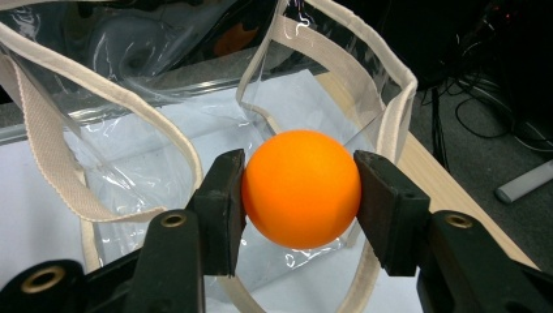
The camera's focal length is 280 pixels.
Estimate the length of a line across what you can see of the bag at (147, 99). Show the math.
Physical size ≈ 24.8 cm
Edge pixels: (30, 142), (363, 23)
Size in pixels = √((363 − 30)² + (142 − 23)²) = 354 px
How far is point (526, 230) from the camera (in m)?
1.083
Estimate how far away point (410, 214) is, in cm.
7.0
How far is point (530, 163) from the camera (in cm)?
127.9
